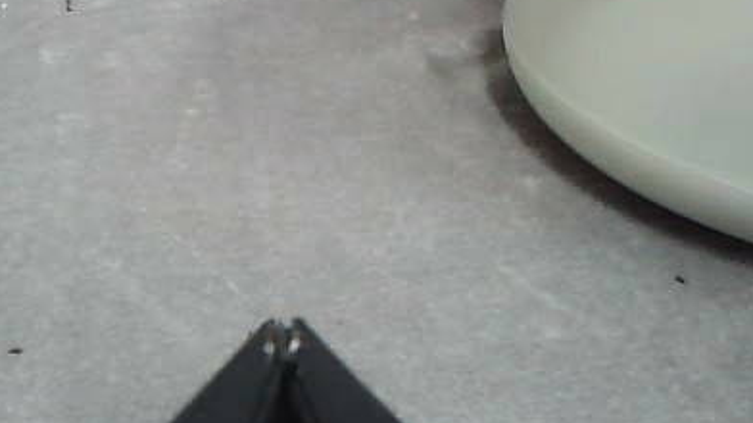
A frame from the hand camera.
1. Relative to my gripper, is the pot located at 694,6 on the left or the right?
Pretty sure it's right.
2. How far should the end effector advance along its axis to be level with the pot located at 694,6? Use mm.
149 mm in the pointing direction.
